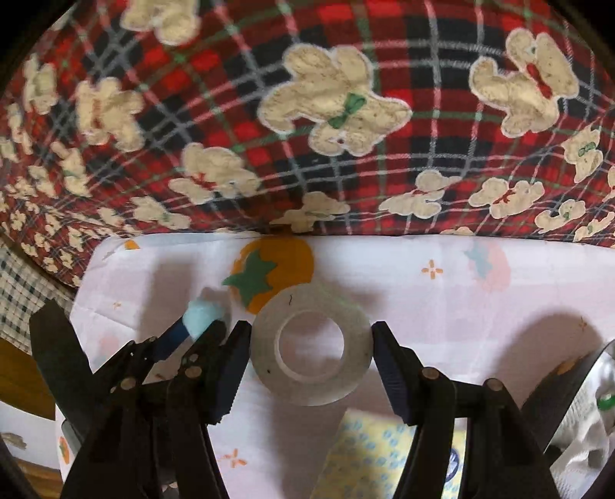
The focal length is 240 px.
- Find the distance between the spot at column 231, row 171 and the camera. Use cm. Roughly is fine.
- 15 cm from the camera.
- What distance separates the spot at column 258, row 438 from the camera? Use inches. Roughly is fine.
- Estimated at 6 in.
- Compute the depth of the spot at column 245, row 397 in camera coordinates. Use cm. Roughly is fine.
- The camera is 18 cm from the spot at column 245, row 397.
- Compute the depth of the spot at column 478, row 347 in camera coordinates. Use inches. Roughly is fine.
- I'd estimate 6 in.
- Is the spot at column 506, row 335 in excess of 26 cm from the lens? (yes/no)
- No.
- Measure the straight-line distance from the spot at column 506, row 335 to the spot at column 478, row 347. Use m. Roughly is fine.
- Approximately 0.03 m.
